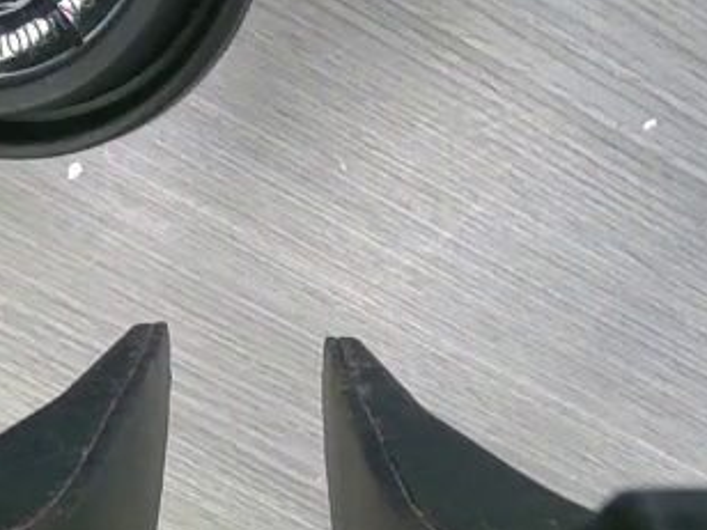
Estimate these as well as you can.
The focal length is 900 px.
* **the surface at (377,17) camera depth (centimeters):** 25.9
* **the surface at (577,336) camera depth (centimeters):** 30.0
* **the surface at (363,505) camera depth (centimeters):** 9.4
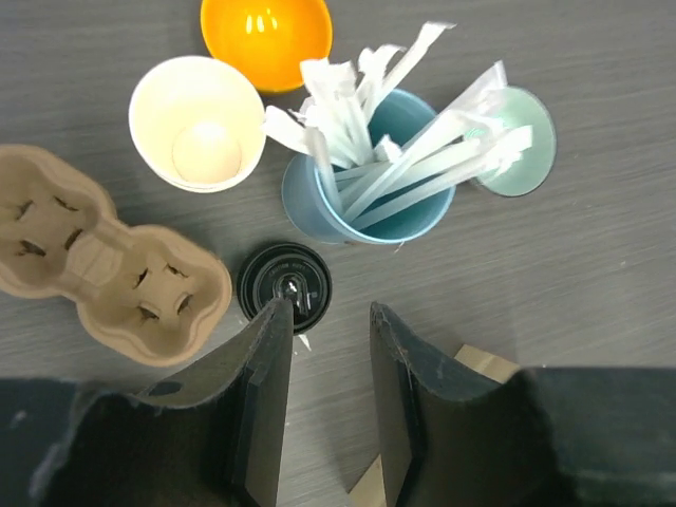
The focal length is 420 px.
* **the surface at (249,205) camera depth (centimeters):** 40.9
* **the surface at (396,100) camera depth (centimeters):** 29.3
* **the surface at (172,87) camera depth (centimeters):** 28.5
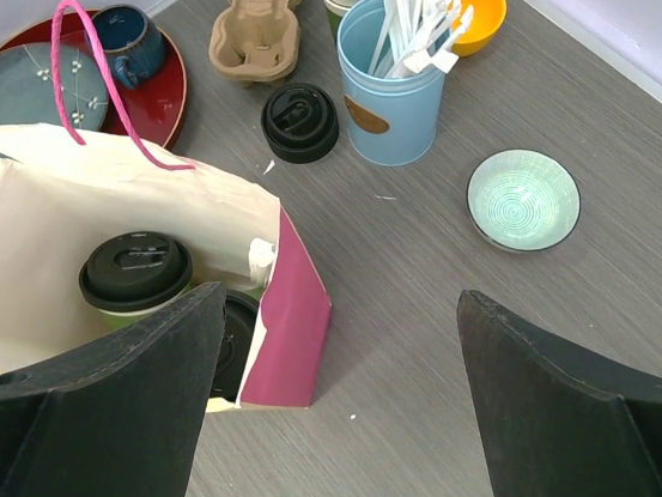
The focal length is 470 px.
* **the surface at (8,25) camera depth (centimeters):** 62.9
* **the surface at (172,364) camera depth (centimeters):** 10.9
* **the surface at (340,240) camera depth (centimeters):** 52.8
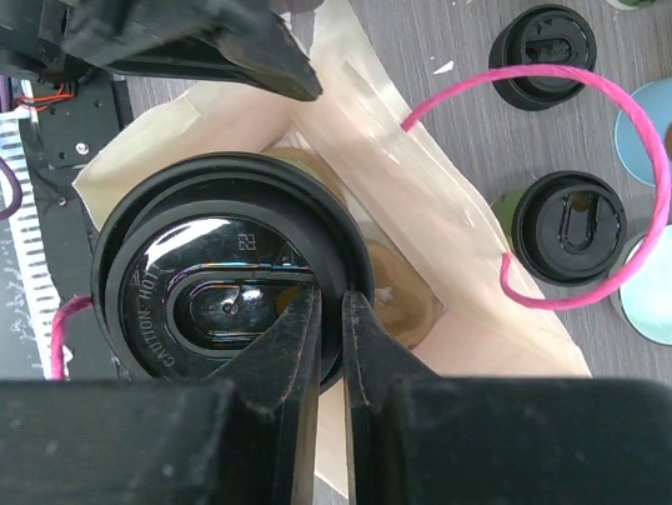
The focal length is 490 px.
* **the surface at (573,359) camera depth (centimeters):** 21.6
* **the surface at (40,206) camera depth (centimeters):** 44.7
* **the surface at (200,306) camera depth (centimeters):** 15.1
